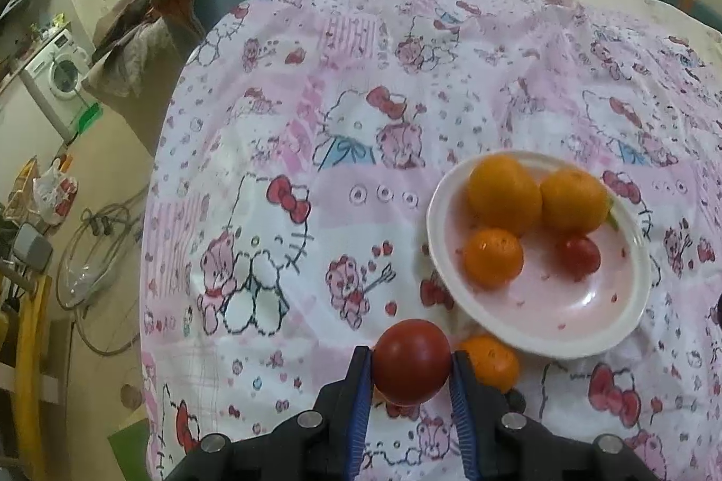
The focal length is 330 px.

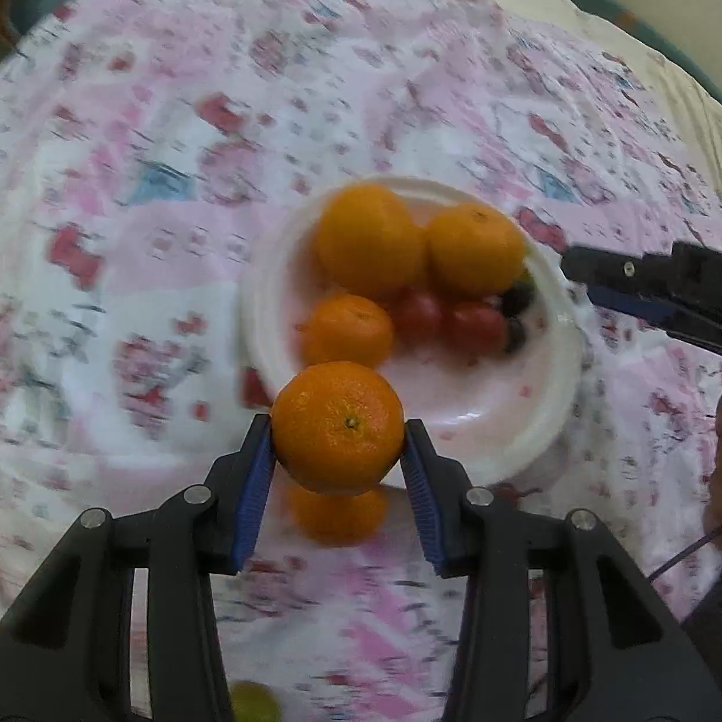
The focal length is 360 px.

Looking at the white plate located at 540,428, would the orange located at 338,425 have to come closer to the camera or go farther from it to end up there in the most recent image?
Farther

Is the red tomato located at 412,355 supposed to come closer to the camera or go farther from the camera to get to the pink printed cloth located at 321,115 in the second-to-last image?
Farther

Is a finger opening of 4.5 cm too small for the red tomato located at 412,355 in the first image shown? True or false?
False

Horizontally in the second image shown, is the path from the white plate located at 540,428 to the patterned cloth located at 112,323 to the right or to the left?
Left

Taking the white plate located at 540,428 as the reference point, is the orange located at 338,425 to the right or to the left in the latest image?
Left

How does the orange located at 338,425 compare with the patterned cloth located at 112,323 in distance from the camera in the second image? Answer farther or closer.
Closer

